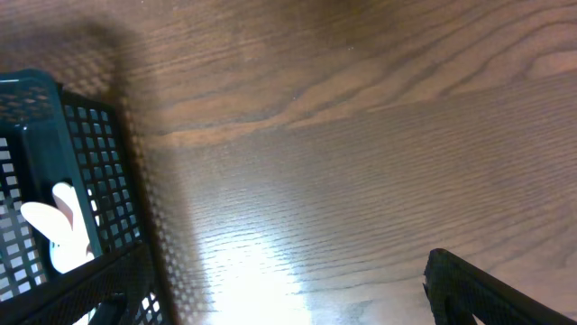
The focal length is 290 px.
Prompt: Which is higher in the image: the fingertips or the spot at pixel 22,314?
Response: the fingertips

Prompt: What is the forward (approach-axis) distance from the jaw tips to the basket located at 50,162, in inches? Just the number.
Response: 7.4

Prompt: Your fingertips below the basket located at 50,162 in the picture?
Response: yes

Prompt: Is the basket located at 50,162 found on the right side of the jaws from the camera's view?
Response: no

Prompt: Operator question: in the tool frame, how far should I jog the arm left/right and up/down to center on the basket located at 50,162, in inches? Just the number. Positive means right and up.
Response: [-9.3, -1.9]

